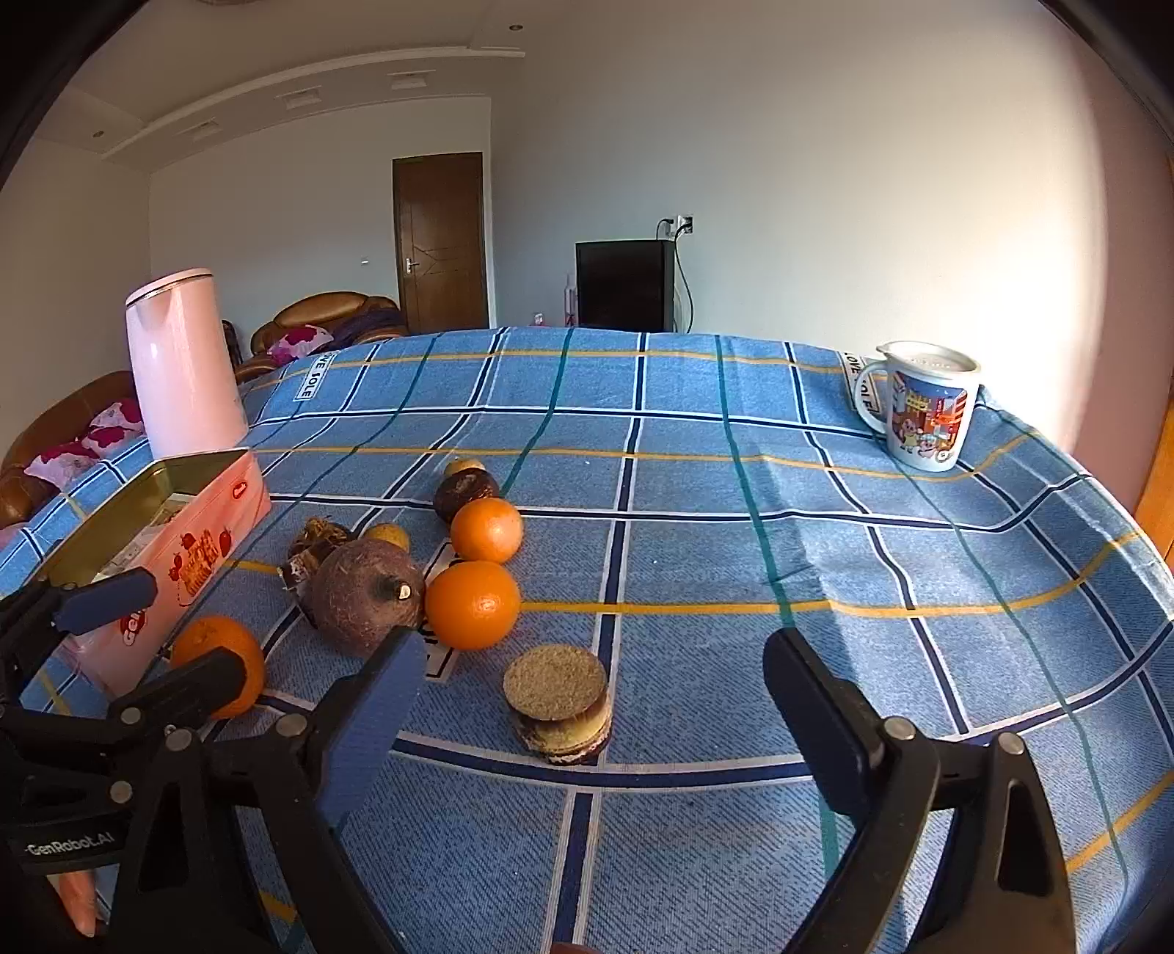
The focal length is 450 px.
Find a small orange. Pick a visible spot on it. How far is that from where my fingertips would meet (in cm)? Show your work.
Where the fingertips would meet: pixel (595, 629), depth ≈ 12.9 cm
Small orange: pixel (486, 528), depth ≈ 21.1 cm
Forward = object depth - fingertip depth = 21.1 - 12.9 = 8.2 cm
Right of the fingertips ≈ -5.1 cm
Down from the fingertips ≈ -2.6 cm
Total distance = √(forward² + right² + down²) = √(8.2² + (-5.1)² + (-2.6)²) = 10.0 cm
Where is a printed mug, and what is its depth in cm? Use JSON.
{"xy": [923, 422], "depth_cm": 29.7}
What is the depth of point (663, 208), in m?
1.586
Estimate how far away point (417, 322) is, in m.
3.903
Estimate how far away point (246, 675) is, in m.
0.126
